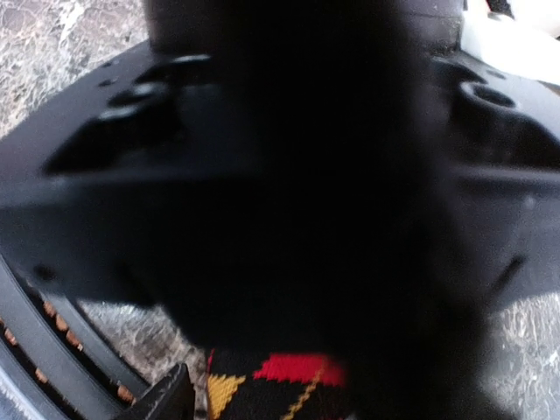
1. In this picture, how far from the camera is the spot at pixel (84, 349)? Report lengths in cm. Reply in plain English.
Looks like 10.0 centimeters.
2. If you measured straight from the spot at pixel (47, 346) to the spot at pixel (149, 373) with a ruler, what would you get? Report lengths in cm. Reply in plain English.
It comes to 4.8 centimeters.
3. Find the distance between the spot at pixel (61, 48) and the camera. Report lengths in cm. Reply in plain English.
10.2 centimeters, roughly.
